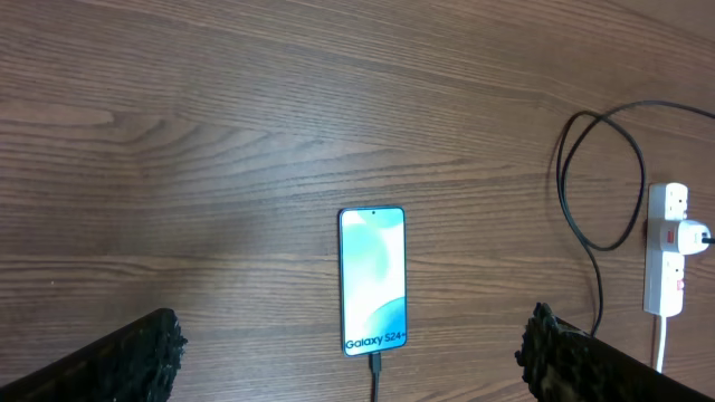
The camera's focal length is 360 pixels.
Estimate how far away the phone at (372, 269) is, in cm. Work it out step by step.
Actual size ≈ 15.7 cm
Edges: (371, 208), (375, 351)
Size in the image = √((375 − 371)² + (351 − 208)²) = 143 px
Distance = focal length × actual size / size in the image = 360 × 15.7 / 143 = 39.5 cm
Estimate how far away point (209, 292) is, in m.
0.342
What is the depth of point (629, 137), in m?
0.549
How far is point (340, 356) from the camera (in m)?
0.391
